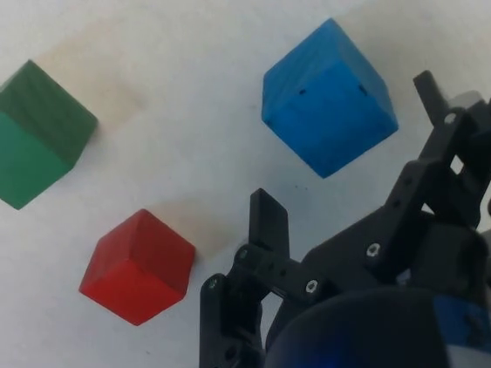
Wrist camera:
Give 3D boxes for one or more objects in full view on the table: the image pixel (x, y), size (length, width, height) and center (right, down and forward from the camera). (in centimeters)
blue wooden cube: [324, 100]; [5.0, 4.9, 5.1]; [4.3, -4.6, 27.8] cm
red wooden cube: [140, 269]; [5.0, 4.8, 5.1]; [-7.1, 5.5, 36.5] cm

